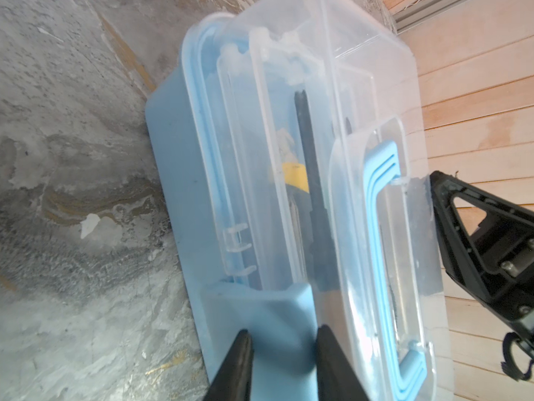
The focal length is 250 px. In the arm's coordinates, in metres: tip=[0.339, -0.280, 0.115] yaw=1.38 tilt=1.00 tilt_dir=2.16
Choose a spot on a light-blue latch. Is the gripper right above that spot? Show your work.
Light-blue latch: at (261, 307)
Where the gripper would land: (281, 343)
Offset right in the picture: about -0.011 m
Offset up in the picture: about 0.014 m
Picture right, in the arm's axes = (cos(yaw), sin(yaw)) = (cos(1.38), sin(1.38)) = (0.190, 0.982)
Picture up, in the arm's axes = (-sin(yaw), cos(yaw)) = (-0.982, 0.190)
Move = offset right * picture right + offset up * picture up = -0.011 * (0.190, 0.982) + 0.014 * (-0.982, 0.190) = (-0.016, -0.008) m
Goal = tip + move = (0.339, -0.280) + (-0.016, -0.008) = (0.323, -0.288) m
Distance to move = sqrt((-0.016)^2 + (-0.008)^2) = 0.018 m
Lined up (within 0.02 m)? 0.018 < 0.02, so yes
